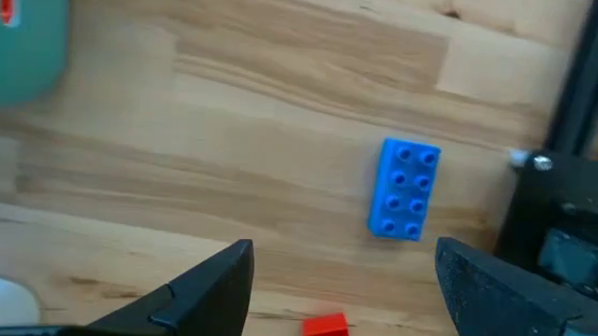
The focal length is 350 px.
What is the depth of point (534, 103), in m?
0.25
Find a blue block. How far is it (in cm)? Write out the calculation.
Pixel: (404, 189)
Opposite edges: (393, 238), (412, 142)
Size in the image = √((412 − 393)² + (238 − 142)²) = 98 px
Physical size ≈ 6.4 cm
Distance = focal length × physical size ÷ size in the image = 350 × 6.4 ÷ 98 = 22.9 cm
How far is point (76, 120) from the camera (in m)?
0.22
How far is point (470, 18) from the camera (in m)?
0.23
